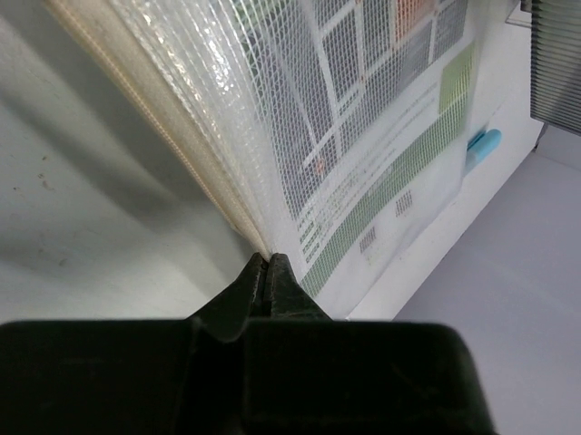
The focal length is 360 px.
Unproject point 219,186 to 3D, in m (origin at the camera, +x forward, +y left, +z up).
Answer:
(0.132, 0.024, 0.013)

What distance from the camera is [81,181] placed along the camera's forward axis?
0.383ft

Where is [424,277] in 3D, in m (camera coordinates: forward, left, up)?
(0.572, -0.226, -0.092)

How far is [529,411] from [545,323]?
13.6 centimetres

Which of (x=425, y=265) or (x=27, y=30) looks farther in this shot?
(x=425, y=265)

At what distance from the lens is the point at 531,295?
0.587 meters

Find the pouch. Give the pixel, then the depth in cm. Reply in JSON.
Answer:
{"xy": [362, 136], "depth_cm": 20.1}

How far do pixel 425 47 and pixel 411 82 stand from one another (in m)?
0.019

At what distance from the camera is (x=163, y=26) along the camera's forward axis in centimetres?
9.9

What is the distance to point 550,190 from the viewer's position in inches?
25.59

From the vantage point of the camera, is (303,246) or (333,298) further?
(333,298)

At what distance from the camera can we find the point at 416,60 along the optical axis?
0.659 ft

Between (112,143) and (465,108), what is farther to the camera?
(465,108)

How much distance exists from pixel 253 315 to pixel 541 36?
0.186 metres

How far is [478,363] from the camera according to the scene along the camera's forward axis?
56.9 cm

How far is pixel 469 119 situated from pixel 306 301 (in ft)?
0.926

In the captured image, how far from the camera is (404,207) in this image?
30.3cm

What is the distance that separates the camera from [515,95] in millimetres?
388
